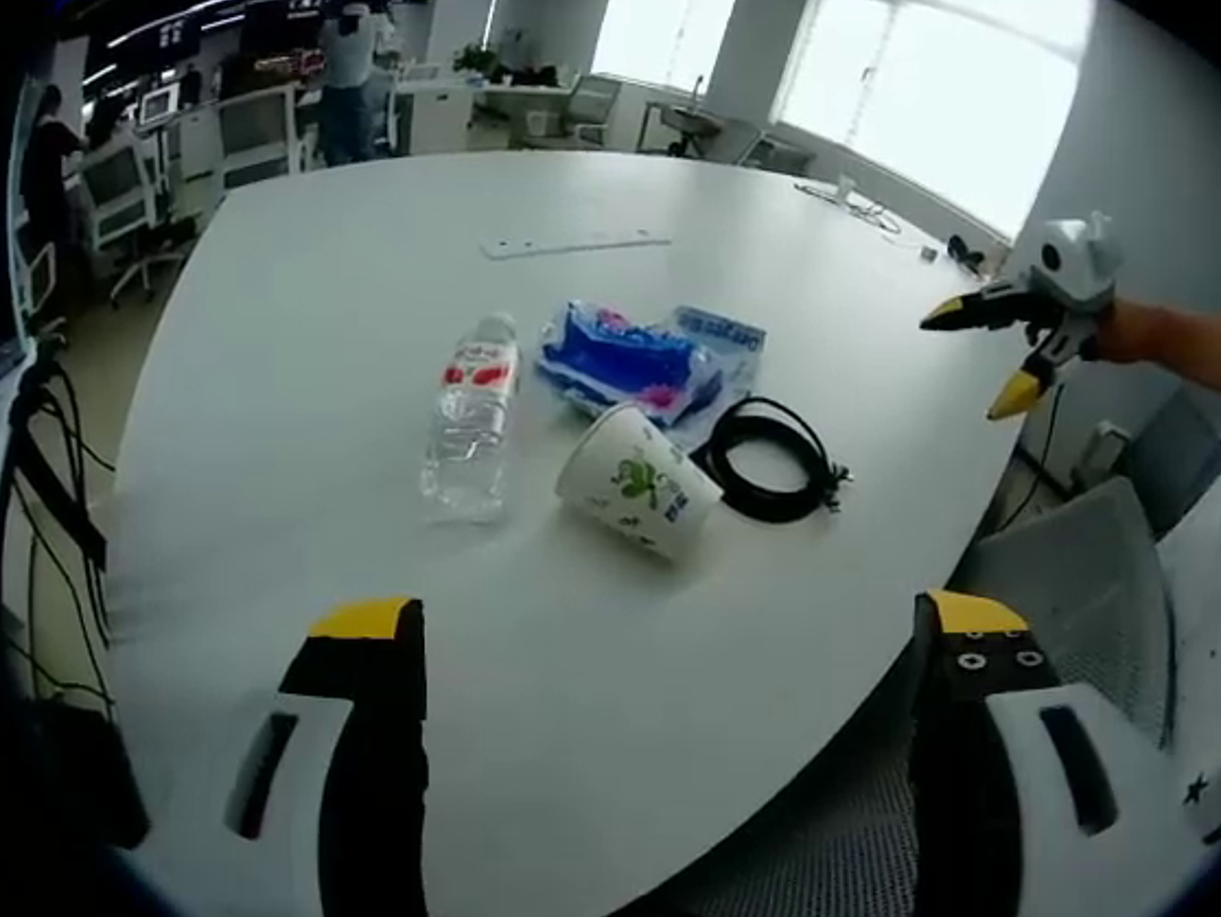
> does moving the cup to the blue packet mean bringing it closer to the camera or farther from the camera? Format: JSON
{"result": "farther"}
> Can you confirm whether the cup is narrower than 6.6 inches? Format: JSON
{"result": true}
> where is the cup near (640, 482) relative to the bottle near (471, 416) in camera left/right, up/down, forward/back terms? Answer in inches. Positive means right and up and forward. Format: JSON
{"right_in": 3.9, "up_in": -1.4, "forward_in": -0.2}
